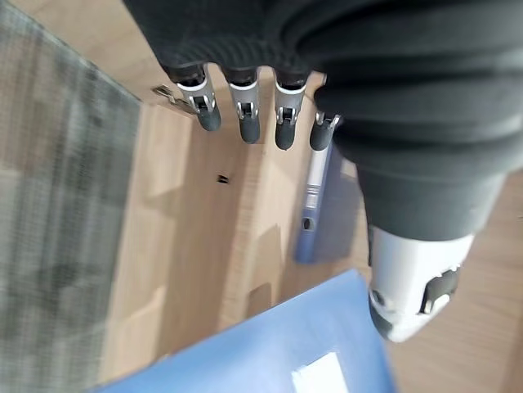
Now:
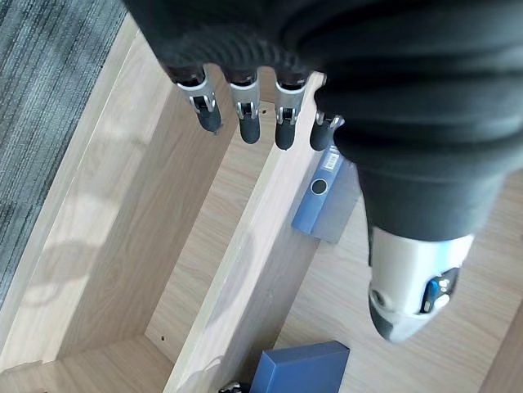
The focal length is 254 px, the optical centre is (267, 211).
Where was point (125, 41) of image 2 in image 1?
[141, 141]
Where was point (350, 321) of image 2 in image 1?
hidden
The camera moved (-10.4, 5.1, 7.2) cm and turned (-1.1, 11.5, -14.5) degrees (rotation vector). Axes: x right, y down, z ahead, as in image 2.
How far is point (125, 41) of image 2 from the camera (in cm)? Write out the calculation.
Match in image 1: (141, 141)
Lens distortion: small
Corrected for the turn = (141, 141) rotated by (1.1, -11.5, 14.5) degrees = (95, 86)
Disparity in y = 86 - 41 = 45 px
Pixels from centre = 86 - 211 = -125 px
Depth = (focal length * move down - pixels from centre * move ahead) / disparity = (254 * 5.1 - (-125) * 7.2) / 45 = (1295.4 - (-900)) / 45 = 2195.4 / 45 = 48.8 cm
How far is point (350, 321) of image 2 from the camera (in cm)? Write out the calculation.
Match in image 1: hidden, so can't triangulate
Depth by eye ≈ 55.0 cm
